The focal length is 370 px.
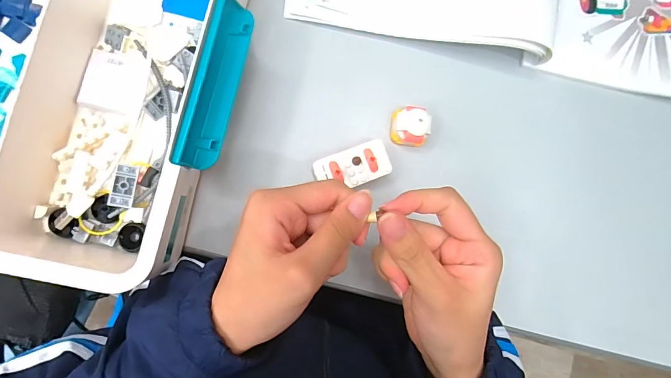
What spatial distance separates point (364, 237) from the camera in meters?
0.225

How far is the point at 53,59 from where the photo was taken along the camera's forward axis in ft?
0.839

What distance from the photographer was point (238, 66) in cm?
27.0

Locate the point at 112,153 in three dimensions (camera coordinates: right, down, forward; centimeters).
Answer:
(-17.2, -2.7, 28.9)

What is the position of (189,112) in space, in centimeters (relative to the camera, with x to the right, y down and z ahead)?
(-9.8, -5.1, 25.1)

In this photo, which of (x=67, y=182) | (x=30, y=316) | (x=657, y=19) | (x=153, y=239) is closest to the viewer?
(x=153, y=239)

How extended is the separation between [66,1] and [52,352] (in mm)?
254

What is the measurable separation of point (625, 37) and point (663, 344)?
12.42 inches

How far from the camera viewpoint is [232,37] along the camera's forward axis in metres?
0.267

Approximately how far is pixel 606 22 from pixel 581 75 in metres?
0.065

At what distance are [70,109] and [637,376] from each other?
144.1cm

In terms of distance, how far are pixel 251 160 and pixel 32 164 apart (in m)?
0.154

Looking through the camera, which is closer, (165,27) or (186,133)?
(186,133)

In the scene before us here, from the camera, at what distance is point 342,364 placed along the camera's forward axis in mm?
276

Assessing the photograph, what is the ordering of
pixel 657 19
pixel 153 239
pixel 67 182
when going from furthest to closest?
pixel 657 19, pixel 67 182, pixel 153 239

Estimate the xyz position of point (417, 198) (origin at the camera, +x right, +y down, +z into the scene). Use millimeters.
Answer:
(49, 6, 225)

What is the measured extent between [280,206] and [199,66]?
0.121 metres

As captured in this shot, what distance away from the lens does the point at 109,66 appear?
0.297 m

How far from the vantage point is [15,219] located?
0.865ft

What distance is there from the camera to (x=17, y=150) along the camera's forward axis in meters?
0.243

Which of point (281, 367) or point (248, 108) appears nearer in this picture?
point (281, 367)

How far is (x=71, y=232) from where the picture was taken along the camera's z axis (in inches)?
10.99

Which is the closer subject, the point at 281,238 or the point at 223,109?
the point at 281,238
